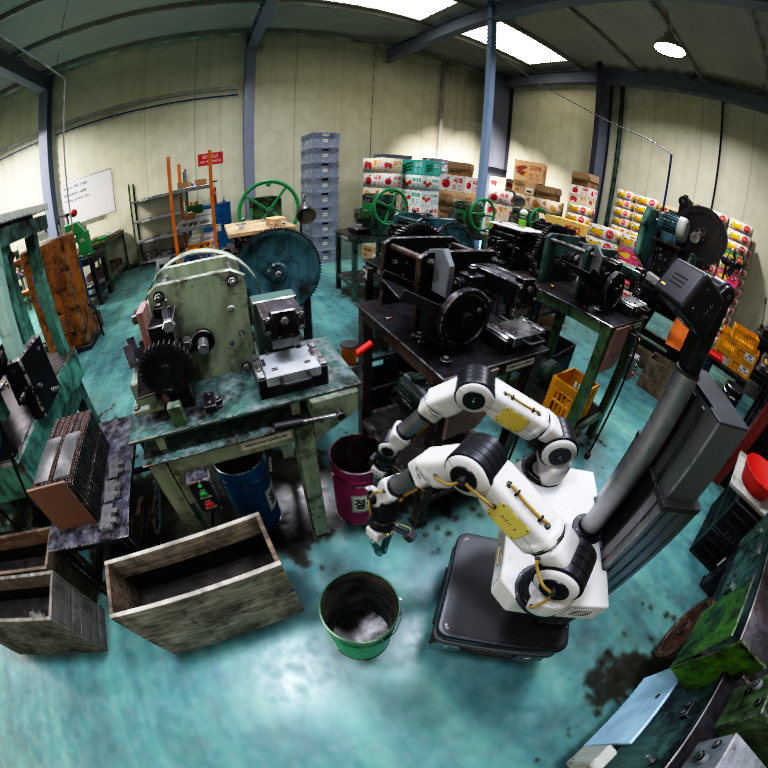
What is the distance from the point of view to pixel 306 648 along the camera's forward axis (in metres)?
0.93

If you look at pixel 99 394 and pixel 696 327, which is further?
pixel 99 394

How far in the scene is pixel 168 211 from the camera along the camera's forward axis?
5.08 metres

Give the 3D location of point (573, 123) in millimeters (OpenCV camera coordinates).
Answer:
(4086, -5617, 5003)

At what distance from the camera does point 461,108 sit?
6.42 meters

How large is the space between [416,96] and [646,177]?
526.9cm

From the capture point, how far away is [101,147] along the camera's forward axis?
362.8 centimetres

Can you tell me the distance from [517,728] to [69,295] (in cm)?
436.1

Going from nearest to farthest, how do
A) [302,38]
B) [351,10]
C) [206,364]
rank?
[206,364] → [351,10] → [302,38]

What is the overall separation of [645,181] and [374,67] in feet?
19.70

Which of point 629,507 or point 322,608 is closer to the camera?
point 629,507

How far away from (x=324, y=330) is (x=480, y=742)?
2.96 m

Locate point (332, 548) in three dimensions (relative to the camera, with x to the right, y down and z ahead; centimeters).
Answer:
(-21.6, 68.9, 130.1)

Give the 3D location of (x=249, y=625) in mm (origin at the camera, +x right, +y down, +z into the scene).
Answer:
(-474, 852, 924)

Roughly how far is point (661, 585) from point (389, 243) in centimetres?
198.8

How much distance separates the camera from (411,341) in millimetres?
1112

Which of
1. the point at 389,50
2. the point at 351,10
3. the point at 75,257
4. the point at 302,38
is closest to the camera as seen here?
the point at 75,257

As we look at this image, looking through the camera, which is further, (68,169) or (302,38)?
(302,38)

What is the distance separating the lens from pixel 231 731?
61.6 centimetres

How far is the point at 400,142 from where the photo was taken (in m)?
6.42

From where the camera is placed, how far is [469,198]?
500.3 centimetres

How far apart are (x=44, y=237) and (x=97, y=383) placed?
17.744ft

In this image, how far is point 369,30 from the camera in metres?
4.00
